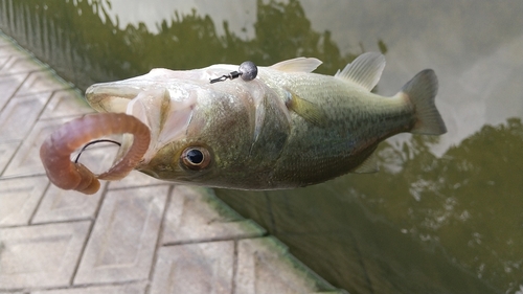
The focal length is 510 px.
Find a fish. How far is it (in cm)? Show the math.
Position in the image: (268, 121)
Opposite edges: (95, 109), (440, 118)
Apparent span = sqrt((440 - 95)^2 + (118 - 109)^2) = 345 px
Real span: about 22.4 cm
Distance from the camera = focal length * real span / apparent span = 510 * 22.4 / 345 = 33.1 cm
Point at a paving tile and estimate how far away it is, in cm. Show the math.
Position in the image: (203, 218)
Opposite edges: (166, 211), (265, 231)
Apparent span = sqrt((265 - 166)^2 + (231 - 211)^2) = 101 px
Real span: about 14.4 cm
Distance from the camera = focal length * real span / apparent span = 510 * 14.4 / 101 = 72.7 cm
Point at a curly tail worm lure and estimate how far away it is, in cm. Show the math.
Position in the image: (81, 137)
Opposite edges: (44, 166), (148, 129)
Apparent span = sqrt((148 - 44)^2 + (166 - 129)^2) = 110 px
Real span: about 5.3 cm
Distance from the camera = focal length * real span / apparent span = 510 * 5.3 / 110 = 24.6 cm
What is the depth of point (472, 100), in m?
0.47
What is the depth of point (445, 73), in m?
0.47
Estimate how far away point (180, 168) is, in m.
0.31
